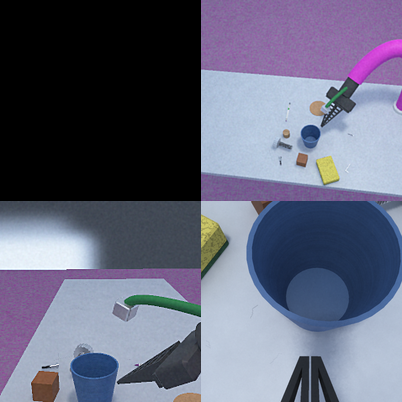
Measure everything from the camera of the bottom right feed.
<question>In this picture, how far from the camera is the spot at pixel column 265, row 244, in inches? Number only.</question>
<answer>5.8</answer>
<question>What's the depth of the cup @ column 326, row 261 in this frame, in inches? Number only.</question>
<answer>8.1</answer>
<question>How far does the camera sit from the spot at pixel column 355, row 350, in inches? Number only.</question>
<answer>7.7</answer>
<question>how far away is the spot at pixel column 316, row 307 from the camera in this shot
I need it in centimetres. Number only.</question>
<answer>20.4</answer>
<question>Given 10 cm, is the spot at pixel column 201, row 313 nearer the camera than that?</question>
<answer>No.</answer>
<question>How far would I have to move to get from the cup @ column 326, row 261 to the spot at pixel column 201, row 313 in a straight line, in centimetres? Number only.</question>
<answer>11.8</answer>
